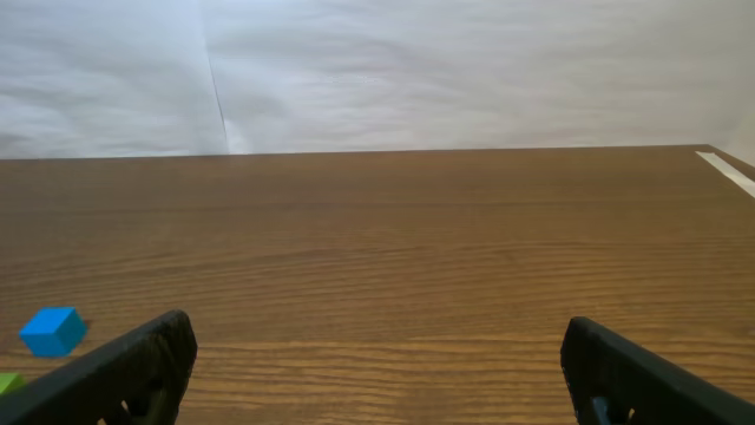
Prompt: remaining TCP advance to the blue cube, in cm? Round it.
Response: That'd be 14 centimeters.

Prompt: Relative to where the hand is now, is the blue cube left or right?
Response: Left, I think.

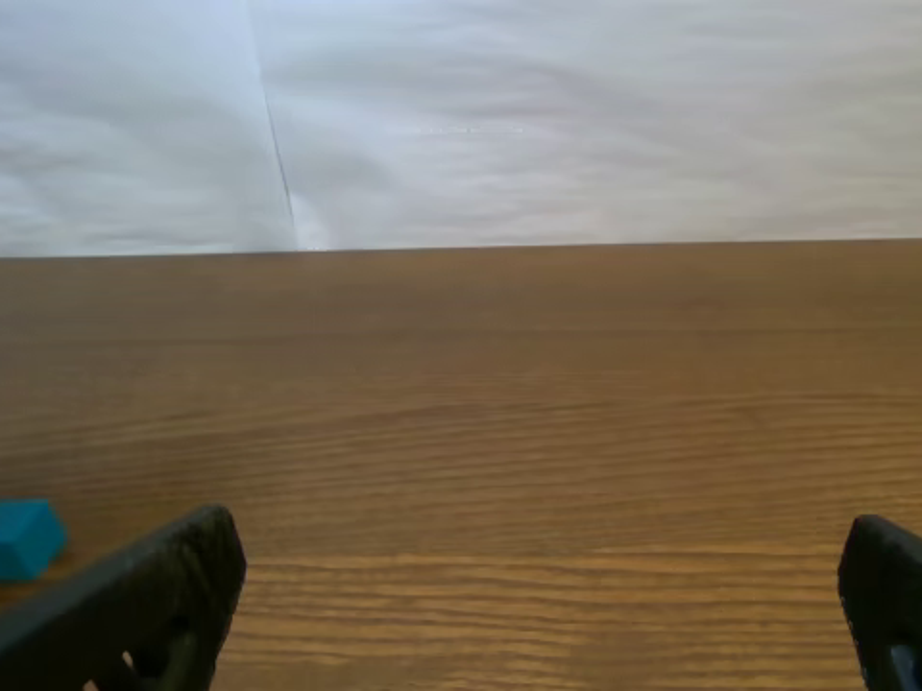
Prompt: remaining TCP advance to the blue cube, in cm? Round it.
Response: That'd be 14 centimeters.

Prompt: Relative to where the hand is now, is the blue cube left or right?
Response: Left, I think.

